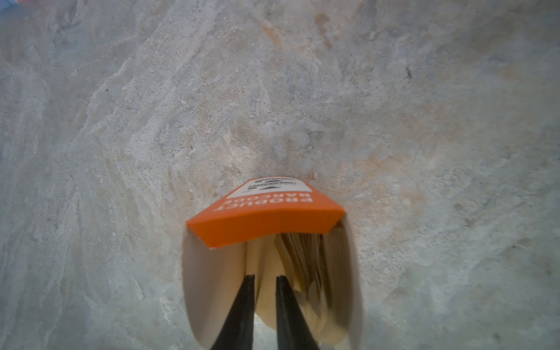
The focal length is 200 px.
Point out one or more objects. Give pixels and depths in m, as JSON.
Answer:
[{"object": "coffee filter", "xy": [265, 295], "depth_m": 0.117}]

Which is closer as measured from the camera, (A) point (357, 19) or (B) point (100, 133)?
(A) point (357, 19)

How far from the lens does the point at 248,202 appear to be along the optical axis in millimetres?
71

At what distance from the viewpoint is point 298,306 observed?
7.2 centimetres

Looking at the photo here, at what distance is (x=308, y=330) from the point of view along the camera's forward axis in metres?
0.06

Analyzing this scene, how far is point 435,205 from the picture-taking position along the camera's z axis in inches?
5.98

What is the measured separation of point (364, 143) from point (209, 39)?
170mm

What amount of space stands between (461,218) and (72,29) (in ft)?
1.40

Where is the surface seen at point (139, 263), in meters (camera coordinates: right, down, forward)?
(-0.140, 0.094, 0.219)

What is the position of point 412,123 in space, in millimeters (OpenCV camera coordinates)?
(115, -37, 153)

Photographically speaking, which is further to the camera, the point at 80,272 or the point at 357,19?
the point at 80,272

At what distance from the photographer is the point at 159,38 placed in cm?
20.2

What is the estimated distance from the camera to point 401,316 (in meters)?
0.16

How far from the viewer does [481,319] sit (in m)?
0.15

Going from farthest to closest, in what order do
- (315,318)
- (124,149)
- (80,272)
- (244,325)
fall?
(80,272) > (124,149) > (315,318) > (244,325)

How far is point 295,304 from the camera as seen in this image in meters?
0.07

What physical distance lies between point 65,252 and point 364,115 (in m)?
0.37

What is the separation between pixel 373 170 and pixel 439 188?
4.9 cm
